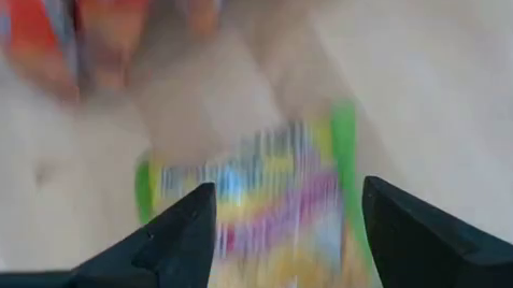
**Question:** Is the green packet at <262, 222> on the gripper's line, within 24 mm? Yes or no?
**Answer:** No.

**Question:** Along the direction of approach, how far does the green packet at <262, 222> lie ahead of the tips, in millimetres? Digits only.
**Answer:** 43

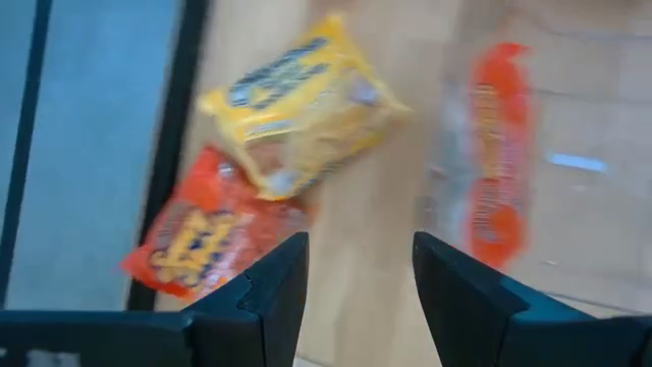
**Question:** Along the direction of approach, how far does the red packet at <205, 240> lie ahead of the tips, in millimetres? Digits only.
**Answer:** 160

